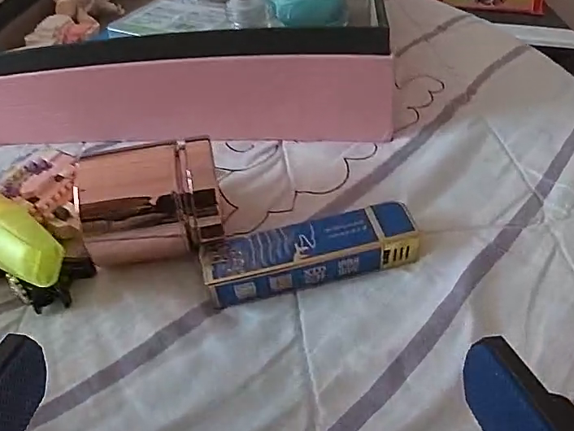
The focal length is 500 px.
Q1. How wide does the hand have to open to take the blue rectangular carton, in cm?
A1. 2.3 centimetres.

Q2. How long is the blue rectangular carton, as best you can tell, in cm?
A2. 7.8 centimetres.

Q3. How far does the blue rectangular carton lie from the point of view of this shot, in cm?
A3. 17.5 centimetres.

